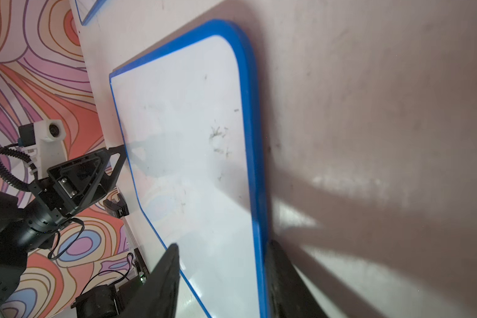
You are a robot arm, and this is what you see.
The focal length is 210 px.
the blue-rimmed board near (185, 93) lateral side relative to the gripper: left
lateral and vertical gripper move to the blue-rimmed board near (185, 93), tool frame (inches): 0.9 left, 2.1 up
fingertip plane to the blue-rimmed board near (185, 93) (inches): 2.2
